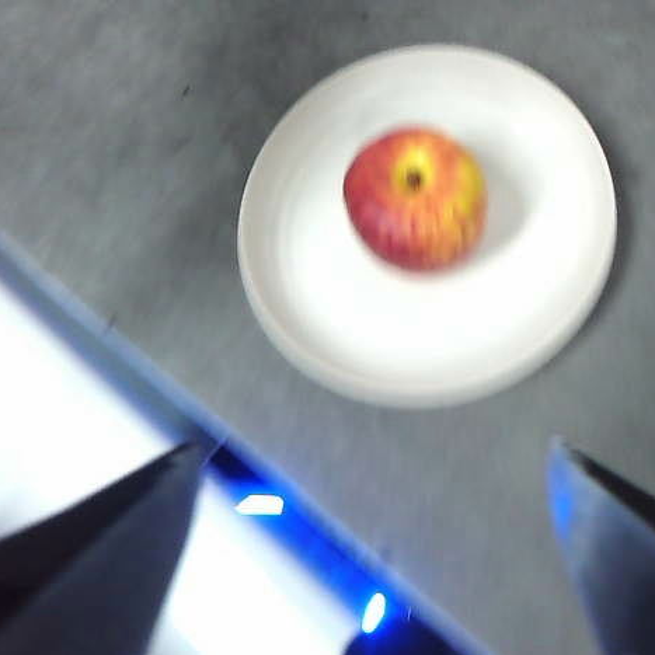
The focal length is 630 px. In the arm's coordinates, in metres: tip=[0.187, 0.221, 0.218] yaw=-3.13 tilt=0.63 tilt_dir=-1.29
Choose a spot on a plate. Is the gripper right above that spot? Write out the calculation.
Plate: pixel (386, 335)
Where the gripper would land: (457, 474)
Offset right in the image ≈ -0.037 m
Offset up in the image ≈ 0.074 m
Image right, in the arm's axes = (cos(yaw), sin(yaw)) = (cos(-3.13), sin(-3.13)) = (-1.000, -0.012)
Image up, in the arm's axes = (-sin(yaw), cos(yaw)) = (0.012, -1.000)
Move = offset right * image right + offset up * image up = -0.037 * (-1.000, -0.012) + 0.074 * (0.012, -1.000) = (0.038, -0.074) m
Goal = tip + move = (0.187, 0.221) + (0.038, -0.074) = (0.225, 0.147) m
Length of the move = sqrt(0.038^2 + (-0.074)^2) = 0.083 m
Lined up (within 0.02 m)? 0.083 >= 0.02, so no
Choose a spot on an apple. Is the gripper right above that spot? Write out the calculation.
Apple: pixel (414, 188)
Where the gripper would land: (457, 474)
Offset right in the image ≈ -0.013 m
Offset up in the image ≈ 0.129 m
Image right, in the arm's axes = (cos(yaw), sin(yaw)) = (cos(-3.13), sin(-3.13)) = (-1.000, -0.012)
Image up, in the arm's axes = (-sin(yaw), cos(yaw)) = (0.012, -1.000)
Move = offset right * image right + offset up * image up = -0.013 * (-1.000, -0.012) + 0.129 * (0.012, -1.000) = (0.015, -0.129) m
Goal = tip + move = (0.187, 0.221) + (0.015, -0.129) = (0.202, 0.092) m
Length of the move = sqrt(0.015^2 + (-0.129)^2) = 0.130 m
Lined up (within 0.02 m)? 0.130 >= 0.02, so no
